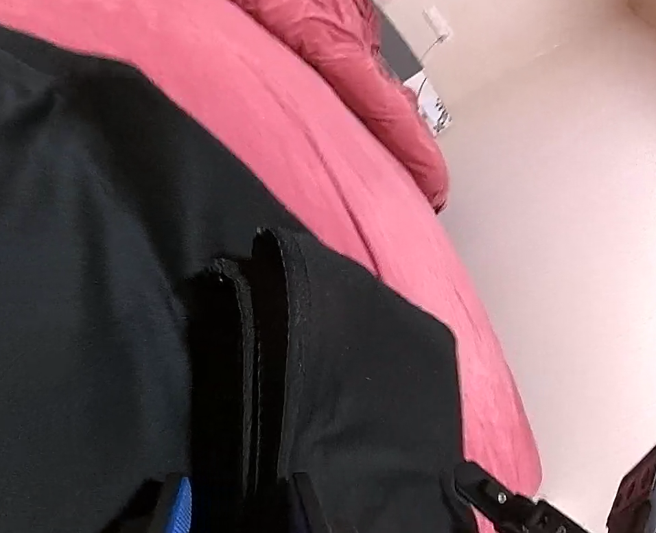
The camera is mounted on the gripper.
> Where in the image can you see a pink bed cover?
x=123, y=29
